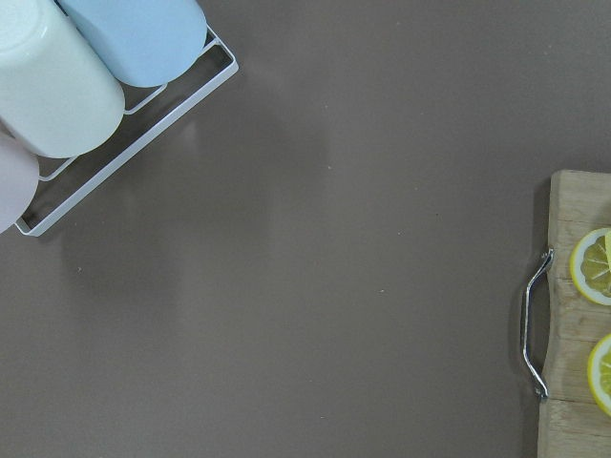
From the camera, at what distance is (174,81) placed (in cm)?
36.5

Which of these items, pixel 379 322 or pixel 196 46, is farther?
pixel 379 322

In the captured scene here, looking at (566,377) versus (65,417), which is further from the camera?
(65,417)

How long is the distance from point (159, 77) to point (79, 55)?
47 millimetres

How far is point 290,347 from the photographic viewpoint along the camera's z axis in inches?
13.43

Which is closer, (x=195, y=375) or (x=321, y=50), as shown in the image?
(x=195, y=375)

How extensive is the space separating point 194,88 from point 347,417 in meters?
0.287

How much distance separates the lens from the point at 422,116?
357 millimetres

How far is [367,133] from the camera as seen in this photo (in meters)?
0.358

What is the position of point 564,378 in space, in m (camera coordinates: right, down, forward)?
(0.186, 0.105, 0.318)

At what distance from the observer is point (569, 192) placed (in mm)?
332

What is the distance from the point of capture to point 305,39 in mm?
368

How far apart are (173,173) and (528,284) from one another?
0.291m

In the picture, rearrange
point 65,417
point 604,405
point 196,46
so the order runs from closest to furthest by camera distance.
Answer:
point 196,46
point 604,405
point 65,417

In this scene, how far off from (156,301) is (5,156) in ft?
0.476

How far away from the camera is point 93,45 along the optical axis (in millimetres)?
255

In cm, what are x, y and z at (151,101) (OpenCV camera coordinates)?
(-12.7, -10.7, 36.4)

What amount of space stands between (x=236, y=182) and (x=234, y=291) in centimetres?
8.7

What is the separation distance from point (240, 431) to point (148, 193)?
200mm

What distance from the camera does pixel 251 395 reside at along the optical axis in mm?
338

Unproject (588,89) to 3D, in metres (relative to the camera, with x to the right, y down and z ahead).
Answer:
(0.227, -0.114, 0.355)

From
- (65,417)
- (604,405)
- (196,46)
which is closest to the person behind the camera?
(196,46)

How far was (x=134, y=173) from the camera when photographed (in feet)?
1.185
